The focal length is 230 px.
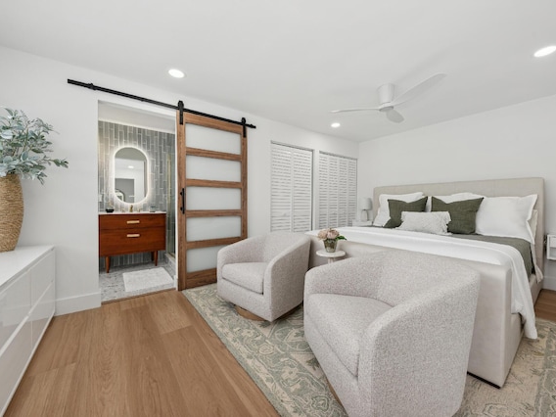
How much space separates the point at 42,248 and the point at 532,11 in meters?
4.38

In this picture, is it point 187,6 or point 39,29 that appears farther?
point 39,29

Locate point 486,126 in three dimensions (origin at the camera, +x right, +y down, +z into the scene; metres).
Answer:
(3.14, -1.23, 3.36)

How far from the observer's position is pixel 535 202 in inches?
111

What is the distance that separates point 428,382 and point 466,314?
0.38 m

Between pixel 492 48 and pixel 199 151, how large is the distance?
129 inches

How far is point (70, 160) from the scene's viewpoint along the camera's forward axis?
250cm

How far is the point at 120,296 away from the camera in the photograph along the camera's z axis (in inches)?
116

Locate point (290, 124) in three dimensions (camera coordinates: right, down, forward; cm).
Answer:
(23, -150, 418)

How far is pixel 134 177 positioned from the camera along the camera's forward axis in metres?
4.44

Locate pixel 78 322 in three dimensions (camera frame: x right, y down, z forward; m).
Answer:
(-1.87, 1.07, 2.30)

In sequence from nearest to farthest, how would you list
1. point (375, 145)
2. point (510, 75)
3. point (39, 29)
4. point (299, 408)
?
1. point (299, 408)
2. point (39, 29)
3. point (510, 75)
4. point (375, 145)

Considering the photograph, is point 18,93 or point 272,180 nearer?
point 18,93

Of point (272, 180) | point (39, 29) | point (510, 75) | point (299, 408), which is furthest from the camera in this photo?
point (272, 180)

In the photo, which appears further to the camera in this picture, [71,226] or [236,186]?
[236,186]

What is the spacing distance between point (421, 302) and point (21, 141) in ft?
9.98

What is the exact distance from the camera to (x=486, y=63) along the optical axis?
7.19 feet

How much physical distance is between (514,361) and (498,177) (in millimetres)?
2776

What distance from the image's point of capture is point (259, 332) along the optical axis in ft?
6.71

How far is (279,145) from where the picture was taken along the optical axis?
4.15 metres

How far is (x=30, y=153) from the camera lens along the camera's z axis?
2.39 metres

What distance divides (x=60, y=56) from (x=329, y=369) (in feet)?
11.6

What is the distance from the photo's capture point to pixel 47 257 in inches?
85.0
